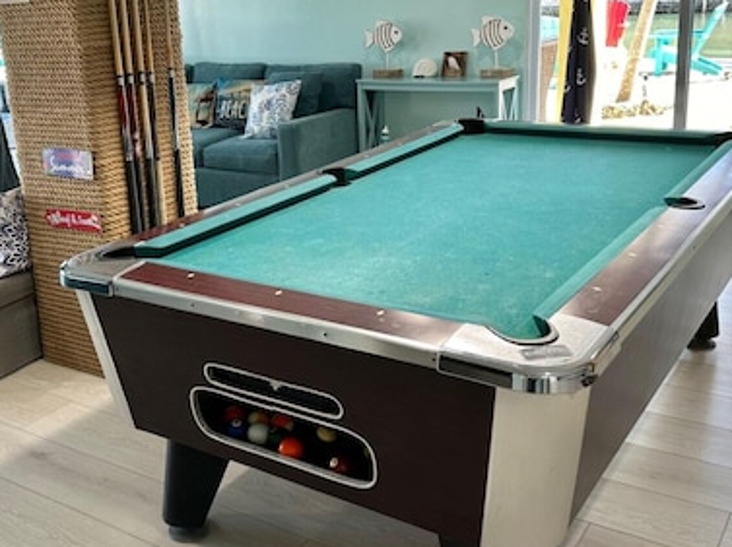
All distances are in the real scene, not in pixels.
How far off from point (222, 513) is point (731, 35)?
4068mm

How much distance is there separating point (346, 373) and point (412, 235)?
2.15ft

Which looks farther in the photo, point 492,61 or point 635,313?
point 492,61

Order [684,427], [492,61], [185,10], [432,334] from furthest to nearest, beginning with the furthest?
[185,10], [492,61], [684,427], [432,334]

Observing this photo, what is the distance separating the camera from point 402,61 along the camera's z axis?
19.3ft

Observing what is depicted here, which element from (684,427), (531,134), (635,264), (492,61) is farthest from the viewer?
(492,61)

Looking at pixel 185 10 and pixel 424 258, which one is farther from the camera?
pixel 185 10

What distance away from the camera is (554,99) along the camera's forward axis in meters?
5.67

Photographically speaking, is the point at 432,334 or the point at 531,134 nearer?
the point at 432,334

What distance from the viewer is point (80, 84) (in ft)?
10.2

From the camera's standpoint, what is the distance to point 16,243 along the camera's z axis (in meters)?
3.46

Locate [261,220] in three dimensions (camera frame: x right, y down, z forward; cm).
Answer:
(-30, -15, 245)

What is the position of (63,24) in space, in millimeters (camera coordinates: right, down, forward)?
(-1099, -906, 3064)

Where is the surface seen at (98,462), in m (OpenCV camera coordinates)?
(-0.88, 0.62, 2.83)

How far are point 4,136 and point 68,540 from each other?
440cm

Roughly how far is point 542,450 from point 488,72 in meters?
4.22

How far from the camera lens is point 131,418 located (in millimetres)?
2202

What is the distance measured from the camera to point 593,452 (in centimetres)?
181

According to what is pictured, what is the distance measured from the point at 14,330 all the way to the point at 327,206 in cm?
163

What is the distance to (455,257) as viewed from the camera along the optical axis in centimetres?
214

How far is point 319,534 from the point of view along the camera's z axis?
8.15 feet

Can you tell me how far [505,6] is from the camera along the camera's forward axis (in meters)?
5.46

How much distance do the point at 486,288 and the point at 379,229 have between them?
508mm
